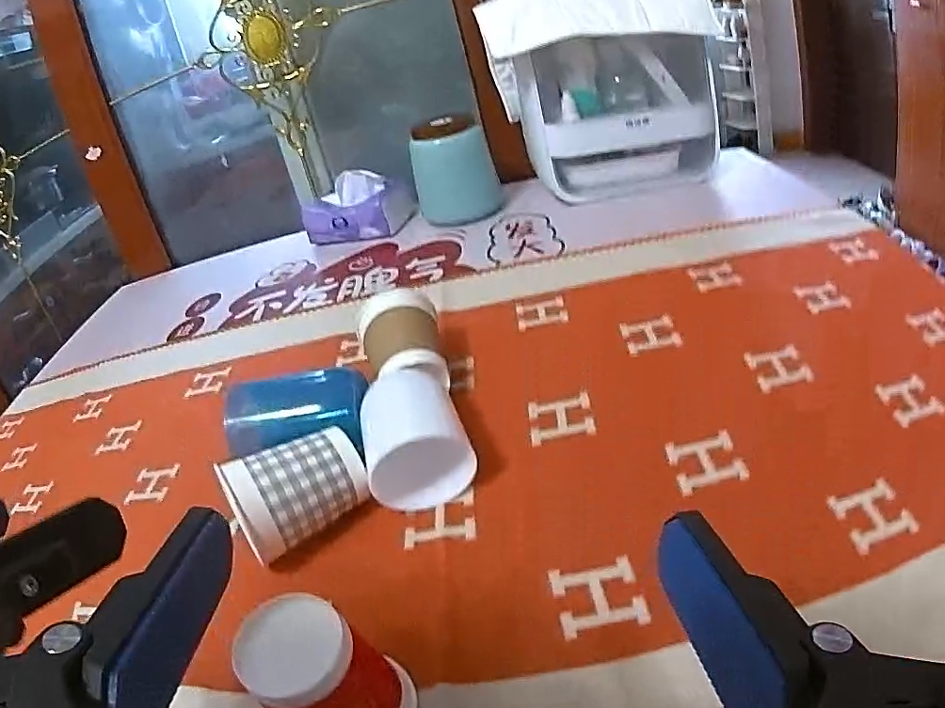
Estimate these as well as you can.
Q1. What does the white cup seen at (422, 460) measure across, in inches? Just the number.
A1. 2.5

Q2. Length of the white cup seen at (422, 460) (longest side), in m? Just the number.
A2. 0.099

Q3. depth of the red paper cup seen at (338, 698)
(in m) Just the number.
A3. 0.208

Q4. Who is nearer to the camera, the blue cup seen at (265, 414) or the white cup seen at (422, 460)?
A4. white cup

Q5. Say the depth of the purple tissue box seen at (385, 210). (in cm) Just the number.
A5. 78.2

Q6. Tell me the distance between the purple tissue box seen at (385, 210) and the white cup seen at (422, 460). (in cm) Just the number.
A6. 51.4

